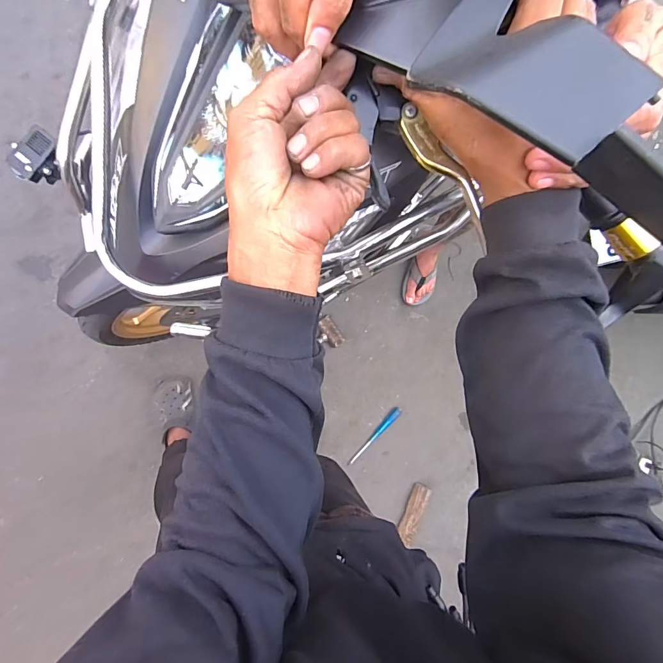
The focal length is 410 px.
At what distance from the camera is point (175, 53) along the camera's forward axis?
415 millimetres

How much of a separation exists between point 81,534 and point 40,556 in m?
0.11

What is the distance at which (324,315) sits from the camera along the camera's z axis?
128.2cm

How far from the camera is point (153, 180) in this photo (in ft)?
1.48

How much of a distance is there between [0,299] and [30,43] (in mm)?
744

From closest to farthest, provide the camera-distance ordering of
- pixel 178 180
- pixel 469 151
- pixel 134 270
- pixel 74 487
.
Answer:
pixel 469 151
pixel 178 180
pixel 134 270
pixel 74 487

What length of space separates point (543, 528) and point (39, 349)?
1.32 m

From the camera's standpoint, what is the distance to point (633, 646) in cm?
19.1

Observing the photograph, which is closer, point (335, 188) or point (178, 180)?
point (335, 188)

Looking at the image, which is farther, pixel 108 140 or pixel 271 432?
pixel 108 140

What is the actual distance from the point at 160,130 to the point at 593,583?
1.710 feet

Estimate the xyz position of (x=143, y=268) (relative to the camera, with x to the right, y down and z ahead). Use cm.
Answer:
(-23.7, -7.9, 51.5)

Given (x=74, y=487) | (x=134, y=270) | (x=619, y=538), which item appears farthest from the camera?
(x=74, y=487)

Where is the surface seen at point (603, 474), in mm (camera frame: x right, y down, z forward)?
(160, 84, 240)

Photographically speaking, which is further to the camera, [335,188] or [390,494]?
[390,494]

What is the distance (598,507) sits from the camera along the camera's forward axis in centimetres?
24.0

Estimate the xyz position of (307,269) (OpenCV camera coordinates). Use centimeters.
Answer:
(-1.5, -3.7, 24.8)

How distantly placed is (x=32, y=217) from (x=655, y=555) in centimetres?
138.9

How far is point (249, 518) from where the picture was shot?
0.794 feet

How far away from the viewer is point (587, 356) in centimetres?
26.5

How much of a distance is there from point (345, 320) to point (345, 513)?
74.2 centimetres

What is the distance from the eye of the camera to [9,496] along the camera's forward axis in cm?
116.9

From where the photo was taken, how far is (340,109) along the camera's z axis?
249 mm
